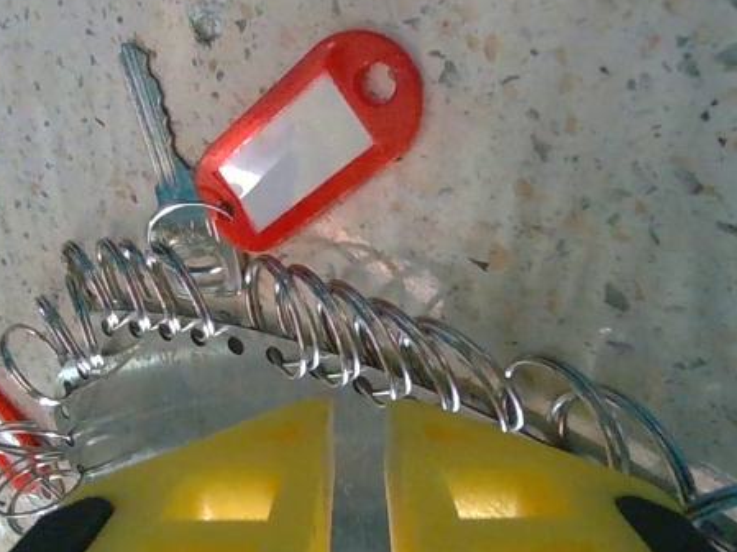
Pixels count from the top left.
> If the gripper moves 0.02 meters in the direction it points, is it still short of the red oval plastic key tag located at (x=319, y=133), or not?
yes
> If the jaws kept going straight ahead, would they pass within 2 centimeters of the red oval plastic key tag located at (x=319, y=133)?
no
